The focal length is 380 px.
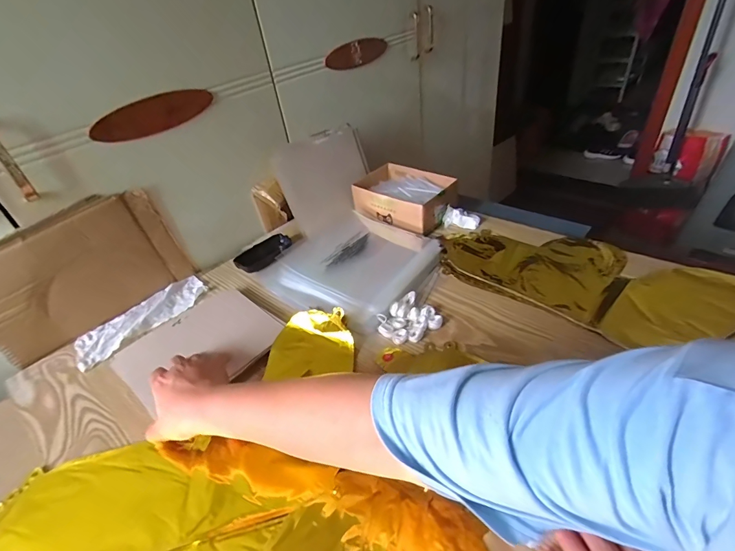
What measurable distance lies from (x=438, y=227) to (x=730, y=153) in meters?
2.217

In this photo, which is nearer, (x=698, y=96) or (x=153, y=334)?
(x=153, y=334)

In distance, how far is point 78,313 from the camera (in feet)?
1.937

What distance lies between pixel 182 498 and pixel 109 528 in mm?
70

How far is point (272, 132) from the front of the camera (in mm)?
752

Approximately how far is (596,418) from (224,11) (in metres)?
0.832

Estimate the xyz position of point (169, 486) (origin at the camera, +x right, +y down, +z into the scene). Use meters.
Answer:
(-0.207, 0.221, 0.392)

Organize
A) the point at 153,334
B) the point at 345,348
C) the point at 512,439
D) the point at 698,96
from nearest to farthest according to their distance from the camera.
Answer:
the point at 512,439 < the point at 345,348 < the point at 153,334 < the point at 698,96

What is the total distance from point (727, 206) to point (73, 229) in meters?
2.636

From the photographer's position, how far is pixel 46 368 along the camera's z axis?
0.551 metres

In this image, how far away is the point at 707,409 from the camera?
0.172 m

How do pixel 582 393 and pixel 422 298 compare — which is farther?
pixel 422 298

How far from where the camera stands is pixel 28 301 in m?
0.536

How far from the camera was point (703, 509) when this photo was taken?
165 mm

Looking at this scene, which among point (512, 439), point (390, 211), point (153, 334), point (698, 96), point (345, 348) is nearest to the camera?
point (512, 439)

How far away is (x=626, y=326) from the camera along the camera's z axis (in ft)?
1.672

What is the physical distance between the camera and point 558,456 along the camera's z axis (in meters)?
0.213

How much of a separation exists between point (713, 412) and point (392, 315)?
403 millimetres

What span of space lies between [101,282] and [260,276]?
24.4cm

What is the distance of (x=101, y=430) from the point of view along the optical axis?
18.28 inches

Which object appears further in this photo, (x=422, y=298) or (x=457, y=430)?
(x=422, y=298)

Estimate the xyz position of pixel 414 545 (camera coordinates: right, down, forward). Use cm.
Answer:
(4.1, 23.8, 33.1)

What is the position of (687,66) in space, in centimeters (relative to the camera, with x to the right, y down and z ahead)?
(165.6, -108.0, 194.3)
